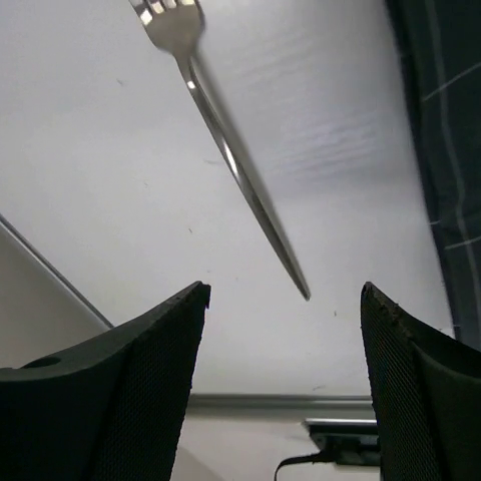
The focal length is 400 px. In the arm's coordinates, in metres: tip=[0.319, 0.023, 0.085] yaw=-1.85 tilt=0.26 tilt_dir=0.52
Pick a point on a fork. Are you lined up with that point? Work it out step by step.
Fork: pixel (172, 22)
Going straight down, the gripper lands at: (314, 182)
Gap right in the picture ≈ -0.062 m
Gap up in the picture ≈ 0.075 m
Picture right, in the arm's axes = (cos(yaw), sin(yaw)) = (cos(-1.85), sin(-1.85)) = (-0.276, -0.961)
Picture up, in the arm's axes = (-sin(yaw), cos(yaw)) = (0.961, -0.276)
Move = gap right × picture right + gap up × picture up = -0.062 × (-0.276, -0.961) + 0.075 × (0.961, -0.276) = (0.089, 0.039) m
Target = tip + move = (0.319, 0.023) + (0.089, 0.039) = (0.408, 0.062) m
Distance to move = √(0.089² + 0.039²) = 0.097 m
Lined up (within 0.02 m)? 0.097 ≥ 0.02, so no
